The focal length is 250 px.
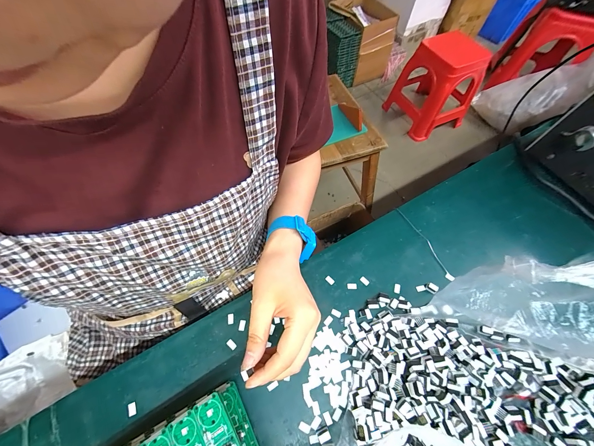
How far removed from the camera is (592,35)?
1.098 meters

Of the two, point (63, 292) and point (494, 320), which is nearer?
point (63, 292)

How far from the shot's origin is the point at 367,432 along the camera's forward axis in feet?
0.809

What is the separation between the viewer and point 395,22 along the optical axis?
4.243 ft

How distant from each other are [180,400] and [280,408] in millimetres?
106

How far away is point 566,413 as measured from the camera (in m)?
0.257

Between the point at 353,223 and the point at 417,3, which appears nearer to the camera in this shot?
the point at 353,223

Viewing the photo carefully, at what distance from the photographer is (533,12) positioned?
1.303m

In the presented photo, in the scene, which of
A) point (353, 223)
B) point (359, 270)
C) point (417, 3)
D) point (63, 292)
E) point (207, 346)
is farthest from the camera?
point (417, 3)

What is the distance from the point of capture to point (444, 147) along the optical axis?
1.453 m

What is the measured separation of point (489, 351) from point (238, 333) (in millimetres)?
286

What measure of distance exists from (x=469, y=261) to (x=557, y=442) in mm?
193

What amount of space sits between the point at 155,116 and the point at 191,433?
0.791 feet

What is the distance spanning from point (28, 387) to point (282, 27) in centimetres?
88.0

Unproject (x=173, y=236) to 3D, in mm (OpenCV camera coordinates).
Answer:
(-107, 11, 219)

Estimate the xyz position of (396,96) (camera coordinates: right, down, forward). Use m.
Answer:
(0.535, -0.682, 1.361)

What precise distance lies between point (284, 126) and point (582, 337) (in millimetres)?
332

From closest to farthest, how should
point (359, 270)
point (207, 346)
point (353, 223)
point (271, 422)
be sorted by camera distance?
point (271, 422) < point (207, 346) < point (359, 270) < point (353, 223)

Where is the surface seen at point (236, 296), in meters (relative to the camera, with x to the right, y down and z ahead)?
(-0.087, 0.106, 0.367)

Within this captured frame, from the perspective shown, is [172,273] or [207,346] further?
[207,346]

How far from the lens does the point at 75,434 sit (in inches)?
9.85

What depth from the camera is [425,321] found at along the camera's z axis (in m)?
0.299

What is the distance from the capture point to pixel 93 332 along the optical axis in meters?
0.395
